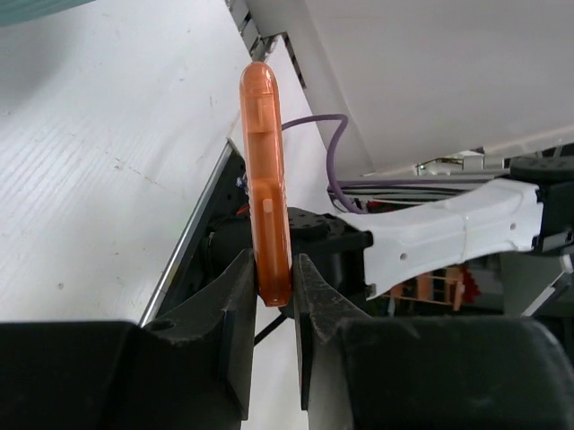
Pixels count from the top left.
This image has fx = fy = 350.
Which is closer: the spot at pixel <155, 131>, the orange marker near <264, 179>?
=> The orange marker near <264, 179>.
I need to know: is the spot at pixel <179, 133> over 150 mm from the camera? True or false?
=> True.
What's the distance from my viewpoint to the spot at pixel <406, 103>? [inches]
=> 21.0 in.
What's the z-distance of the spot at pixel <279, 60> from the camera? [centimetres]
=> 45.6 cm.
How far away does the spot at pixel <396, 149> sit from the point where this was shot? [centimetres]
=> 60.9 cm.
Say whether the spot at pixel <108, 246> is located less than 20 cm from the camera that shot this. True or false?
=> False.
